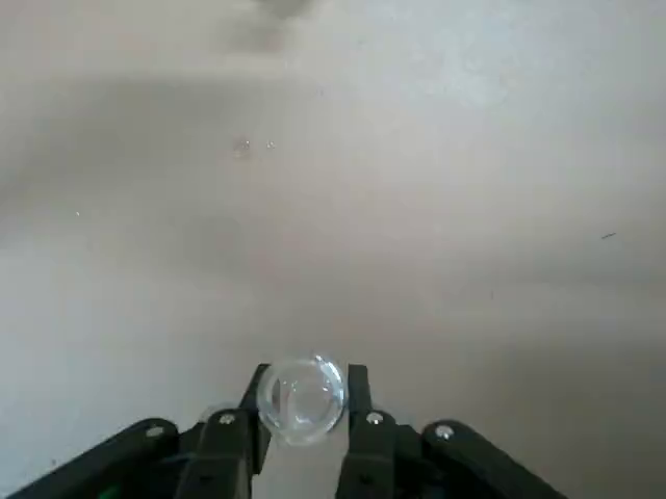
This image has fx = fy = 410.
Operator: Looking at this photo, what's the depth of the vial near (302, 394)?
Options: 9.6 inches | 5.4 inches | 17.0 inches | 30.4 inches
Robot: 5.4 inches
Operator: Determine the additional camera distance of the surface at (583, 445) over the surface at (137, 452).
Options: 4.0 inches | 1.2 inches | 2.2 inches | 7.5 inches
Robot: 7.5 inches
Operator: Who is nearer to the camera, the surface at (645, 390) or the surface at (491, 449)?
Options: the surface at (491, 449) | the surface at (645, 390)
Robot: the surface at (491, 449)
